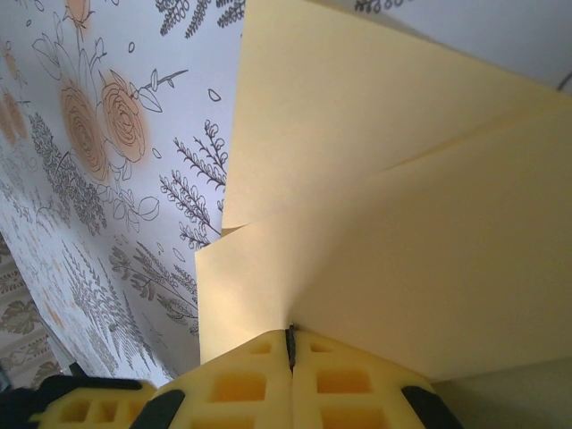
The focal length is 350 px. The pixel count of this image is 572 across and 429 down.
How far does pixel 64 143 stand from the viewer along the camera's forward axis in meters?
0.17

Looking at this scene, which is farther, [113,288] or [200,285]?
[113,288]

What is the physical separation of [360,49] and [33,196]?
0.954ft

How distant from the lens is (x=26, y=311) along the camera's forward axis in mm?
628

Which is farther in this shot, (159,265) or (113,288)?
(113,288)

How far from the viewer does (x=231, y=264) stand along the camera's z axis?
0.330 ft

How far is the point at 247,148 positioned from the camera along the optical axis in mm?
78

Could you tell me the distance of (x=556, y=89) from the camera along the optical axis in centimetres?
3.9

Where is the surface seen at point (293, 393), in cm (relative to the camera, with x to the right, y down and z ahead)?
(0.1, 3.1, 6.1)

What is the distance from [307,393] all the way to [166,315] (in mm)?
113

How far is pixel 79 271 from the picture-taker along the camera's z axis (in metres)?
0.25

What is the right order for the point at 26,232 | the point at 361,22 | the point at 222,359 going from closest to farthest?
the point at 361,22 < the point at 222,359 < the point at 26,232

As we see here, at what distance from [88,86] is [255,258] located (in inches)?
3.54

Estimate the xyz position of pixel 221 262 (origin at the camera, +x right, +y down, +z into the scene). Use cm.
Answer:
(-2.0, 1.4, 10.3)

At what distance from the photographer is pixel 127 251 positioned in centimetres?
16.1

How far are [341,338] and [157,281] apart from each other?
0.10 meters

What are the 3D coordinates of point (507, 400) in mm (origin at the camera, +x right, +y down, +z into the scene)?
(38, 32, 60)

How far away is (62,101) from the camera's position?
0.15 m

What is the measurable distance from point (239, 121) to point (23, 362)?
794 mm

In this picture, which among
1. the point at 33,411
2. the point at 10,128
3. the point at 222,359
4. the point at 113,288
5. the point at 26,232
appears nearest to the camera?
the point at 222,359

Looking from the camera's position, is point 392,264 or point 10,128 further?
point 10,128

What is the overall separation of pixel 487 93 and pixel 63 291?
38.2 cm

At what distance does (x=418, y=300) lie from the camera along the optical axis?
0.211ft
